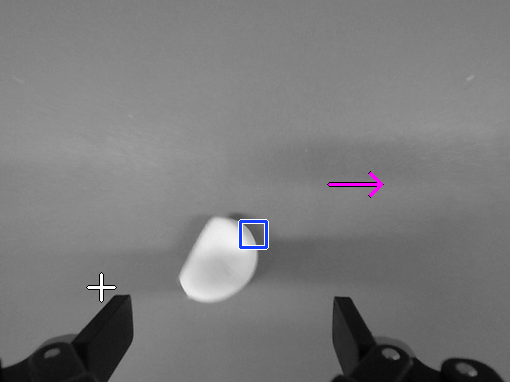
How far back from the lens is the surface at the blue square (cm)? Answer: Around 26.9 cm.
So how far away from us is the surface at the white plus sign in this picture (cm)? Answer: Around 27.3 cm.
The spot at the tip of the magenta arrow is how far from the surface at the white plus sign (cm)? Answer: Around 23.7 cm.
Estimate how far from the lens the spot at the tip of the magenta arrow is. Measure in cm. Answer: Around 26.4 cm.
